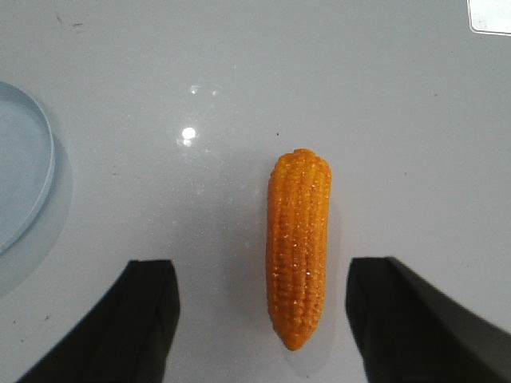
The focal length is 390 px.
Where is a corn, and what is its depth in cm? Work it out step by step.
Position in the image: (300, 179)
Edges: (290, 349), (301, 149)
Apparent size = sqrt((301 - 290)^2 + (349 - 149)^2) = 200 px
True size: about 13.6 cm
Depth = focal length * true size / apparent size = 390 * 13.6 / 200 = 26.5 cm
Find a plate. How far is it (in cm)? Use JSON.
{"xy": [27, 155], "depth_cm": 33.7}
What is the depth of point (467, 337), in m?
0.075
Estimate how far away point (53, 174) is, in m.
0.328
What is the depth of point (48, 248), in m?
0.305
